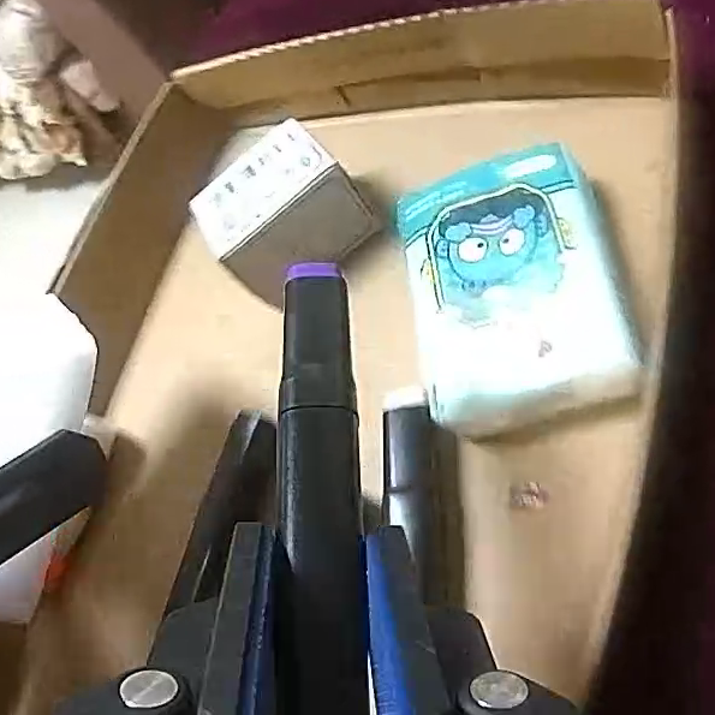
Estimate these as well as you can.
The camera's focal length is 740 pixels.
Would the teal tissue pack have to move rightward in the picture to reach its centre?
no
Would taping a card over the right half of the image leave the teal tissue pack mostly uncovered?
no
